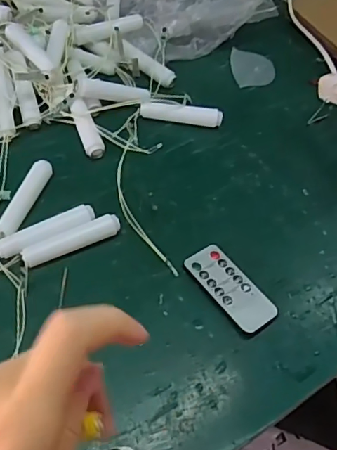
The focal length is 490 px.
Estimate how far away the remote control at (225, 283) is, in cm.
41.5
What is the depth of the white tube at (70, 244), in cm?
42.5
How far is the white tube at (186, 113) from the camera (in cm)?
54.2
